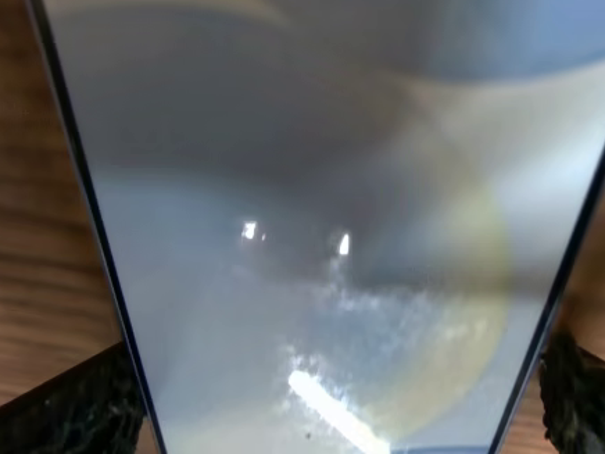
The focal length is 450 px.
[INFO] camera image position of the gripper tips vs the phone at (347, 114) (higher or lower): lower
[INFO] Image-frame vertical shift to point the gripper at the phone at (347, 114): up
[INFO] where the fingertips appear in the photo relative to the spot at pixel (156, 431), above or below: above
